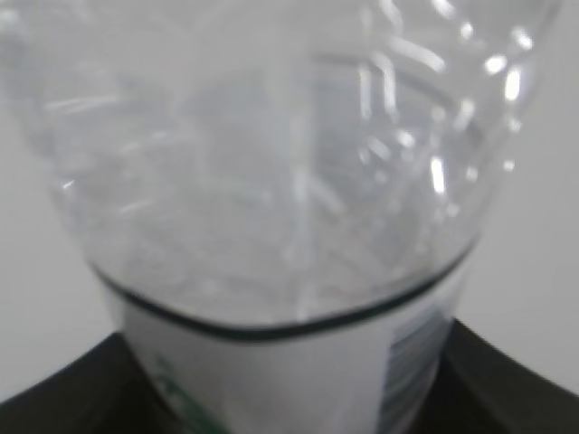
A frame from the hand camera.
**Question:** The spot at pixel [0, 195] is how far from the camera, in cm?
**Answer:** 26.0

